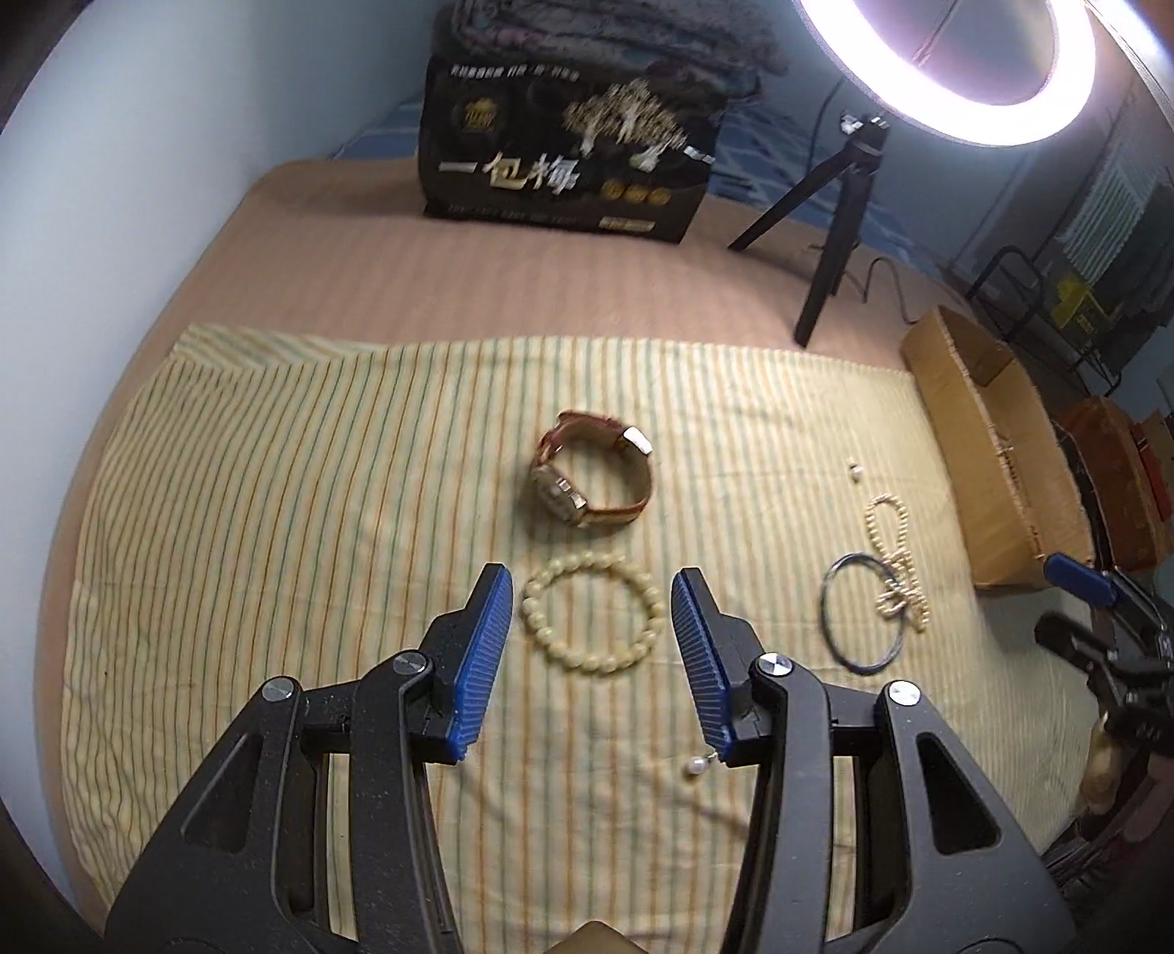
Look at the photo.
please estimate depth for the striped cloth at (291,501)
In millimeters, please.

~189 mm

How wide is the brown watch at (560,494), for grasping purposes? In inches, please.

~2.4 in

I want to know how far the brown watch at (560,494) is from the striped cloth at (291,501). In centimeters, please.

~13.5 cm

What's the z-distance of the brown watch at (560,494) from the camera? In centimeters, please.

~20.3 cm

